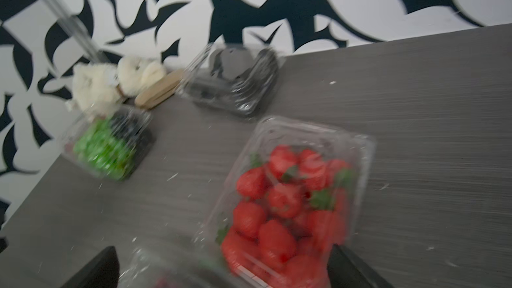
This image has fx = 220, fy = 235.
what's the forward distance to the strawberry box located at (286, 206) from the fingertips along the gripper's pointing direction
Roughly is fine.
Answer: 13 centimeters
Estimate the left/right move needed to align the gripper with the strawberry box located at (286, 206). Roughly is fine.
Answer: 7 centimeters to the right
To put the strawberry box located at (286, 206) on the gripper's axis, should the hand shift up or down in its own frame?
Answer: down
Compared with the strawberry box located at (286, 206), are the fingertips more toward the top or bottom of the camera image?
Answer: bottom
